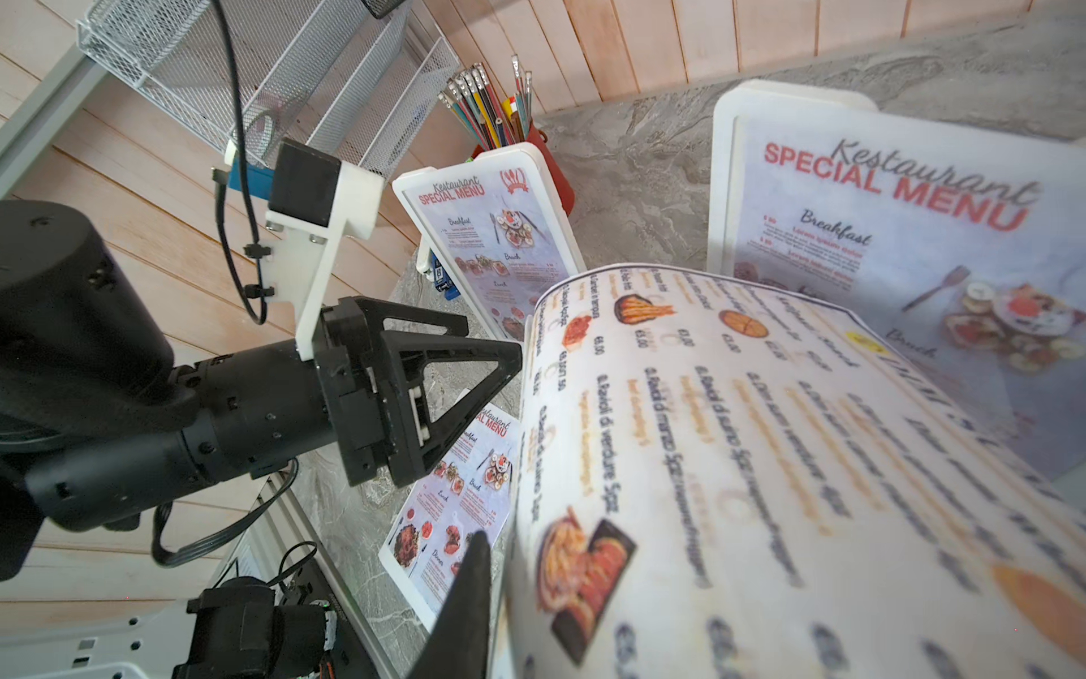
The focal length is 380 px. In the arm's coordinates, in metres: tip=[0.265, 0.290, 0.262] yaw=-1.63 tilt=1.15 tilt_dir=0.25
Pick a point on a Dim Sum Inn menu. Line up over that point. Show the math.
Dim Sum Inn menu: pixel (789, 463)
Spot straight below the gripper: (523, 551)
Offset right in the picture ≈ 0.062 m
Offset up in the picture ≈ 0.016 m
Picture right, in the arm's axes = (cos(yaw), sin(yaw)) = (cos(-1.63), sin(-1.63)) = (-0.059, -0.998)
Picture up, in the arm's axes = (-sin(yaw), cos(yaw)) = (0.998, -0.059)
Move = offset right · picture right + offset up · picture up = 0.062 · (-0.059, -0.998) + 0.016 · (0.998, -0.059) = (0.012, -0.063) m
Target = tip + move = (0.265, 0.290) + (0.012, -0.063) = (0.277, 0.227) m
Distance to move = √(0.012² + (-0.063)²) = 0.064 m
Lined up already (within 0.02 m)? 0.064 ≥ 0.02, so no
